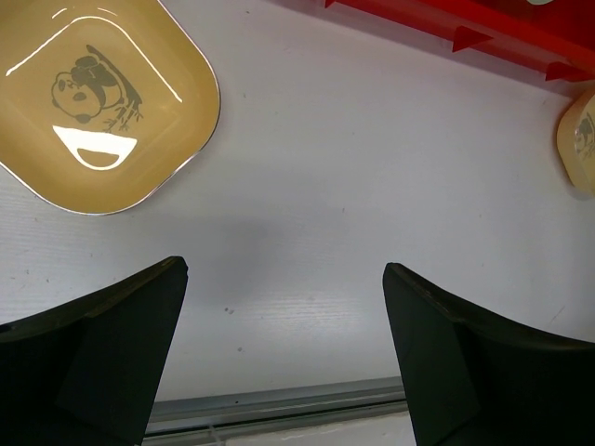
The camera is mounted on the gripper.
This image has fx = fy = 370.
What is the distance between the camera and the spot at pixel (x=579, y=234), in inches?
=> It's about 19.9 inches away.
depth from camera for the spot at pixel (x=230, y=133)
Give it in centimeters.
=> I'd say 29.9 centimeters.
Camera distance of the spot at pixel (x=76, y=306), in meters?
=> Somewhere near 0.093 meters.
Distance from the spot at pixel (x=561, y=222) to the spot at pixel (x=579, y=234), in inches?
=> Looks like 1.9 inches.
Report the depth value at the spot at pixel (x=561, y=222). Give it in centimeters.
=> Estimated at 48.6 centimeters.
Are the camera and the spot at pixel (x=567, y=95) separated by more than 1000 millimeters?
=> no
